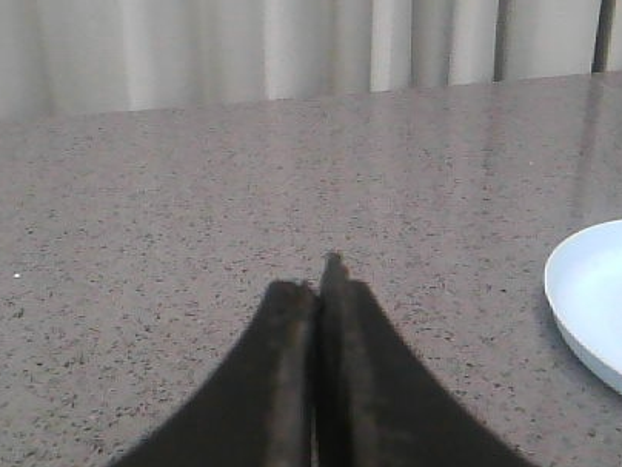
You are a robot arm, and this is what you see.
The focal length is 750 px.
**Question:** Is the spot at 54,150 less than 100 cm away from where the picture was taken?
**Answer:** yes

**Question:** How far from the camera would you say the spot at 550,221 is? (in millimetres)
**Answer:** The camera is separated from the spot at 550,221 by 510 mm.

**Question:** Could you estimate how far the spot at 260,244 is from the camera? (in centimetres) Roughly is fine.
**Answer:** The spot at 260,244 sits 49 cm from the camera.

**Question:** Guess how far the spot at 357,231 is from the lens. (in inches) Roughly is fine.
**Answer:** The distance from the camera to the spot at 357,231 is 20 in.

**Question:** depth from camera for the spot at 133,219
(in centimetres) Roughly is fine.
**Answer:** The spot at 133,219 sits 52 cm from the camera.

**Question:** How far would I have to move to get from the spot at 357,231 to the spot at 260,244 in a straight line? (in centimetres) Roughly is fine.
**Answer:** Going straight from the spot at 357,231 to the spot at 260,244 covers 6 cm.

